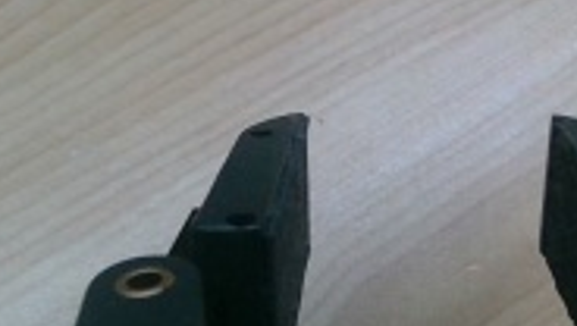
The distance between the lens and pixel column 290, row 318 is 88 mm.
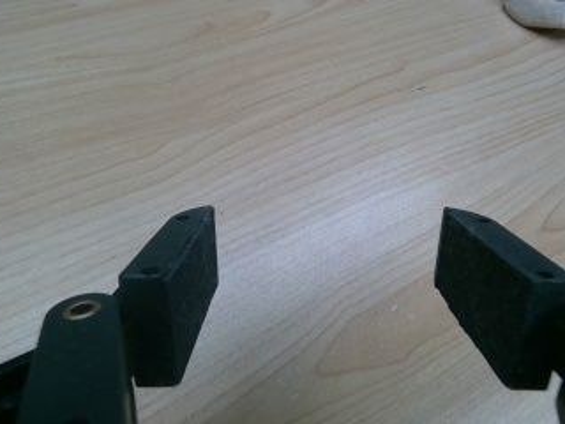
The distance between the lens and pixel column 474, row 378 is 140 mm.
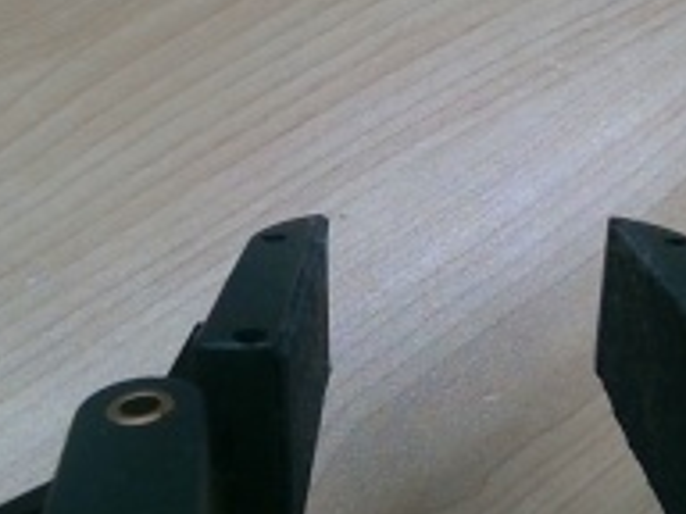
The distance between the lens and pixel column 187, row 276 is 163 mm.
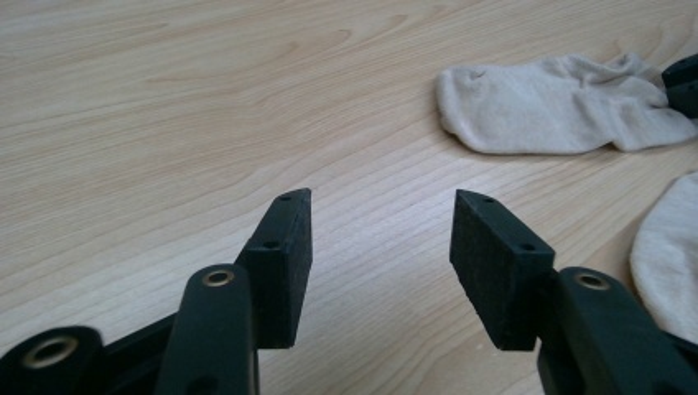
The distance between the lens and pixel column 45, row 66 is 222 mm.
